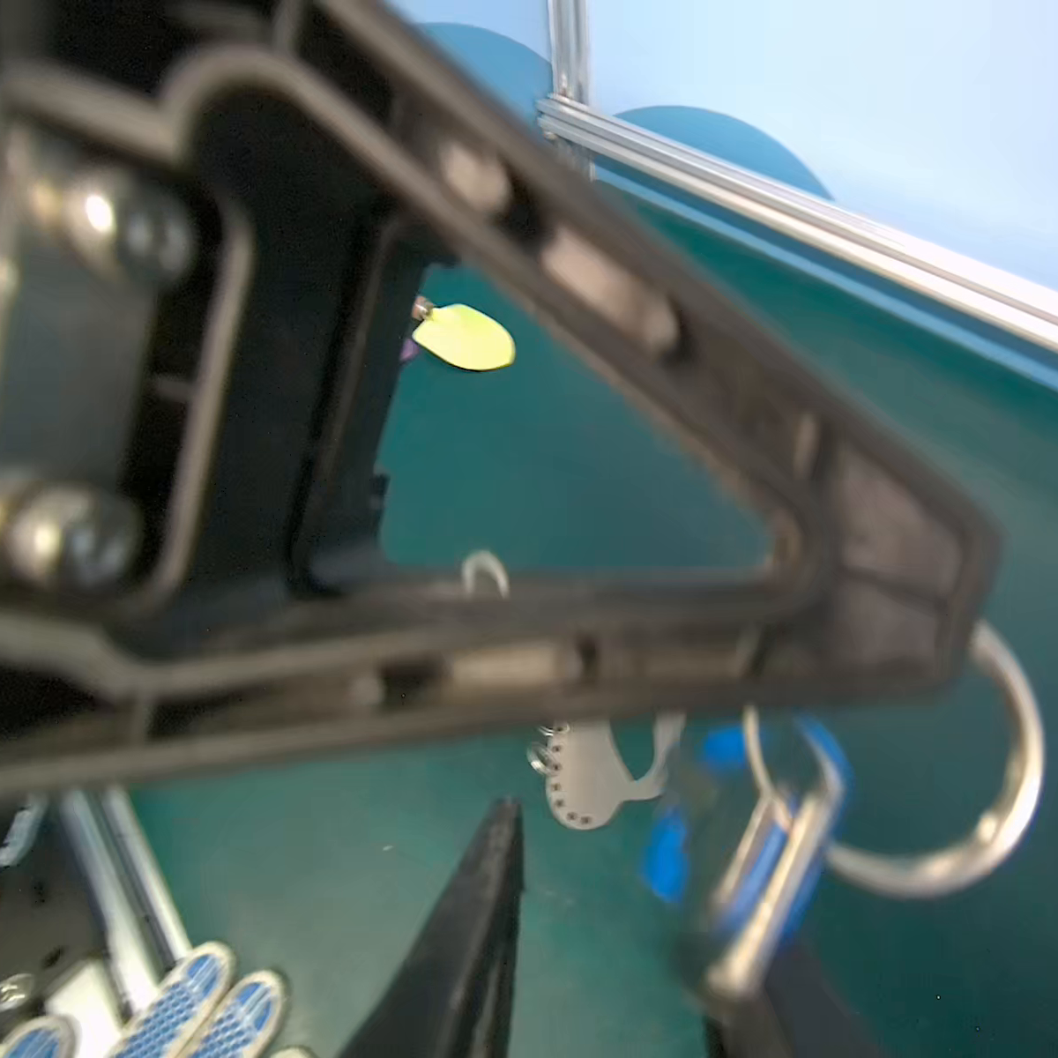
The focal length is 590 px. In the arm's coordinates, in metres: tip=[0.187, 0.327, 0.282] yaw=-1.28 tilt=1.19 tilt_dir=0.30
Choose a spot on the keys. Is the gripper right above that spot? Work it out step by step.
Keys: pixel (774, 860)
Where the gripper would land: (614, 968)
Error right in the image ≈ 0.021 m
Error up in the image ≈ -0.011 m (as if seen from straight overhead; perspective puts the point's pixel above the landing spot)
Image right, in the arm's axes = (cos(yaw), sin(yaw)) = (cos(-1.28), sin(-1.28)) = (0.287, -0.958)
Image up, in the arm's axes = (-sin(yaw), cos(yaw)) = (0.958, 0.287)
Move = error right × image right + error up × image up = 0.021 × (0.287, -0.958) + (-0.011) × (0.958, 0.287) = (-0.005, -0.023) m
Target = tip + move = (0.187, 0.327) + (-0.005, -0.023) = (0.182, 0.304) m
Distance to move = √((-0.005)² + (-0.023)²) = 0.024 m
Lined up (within 0.02 m)? 0.024 ≥ 0.02, so no
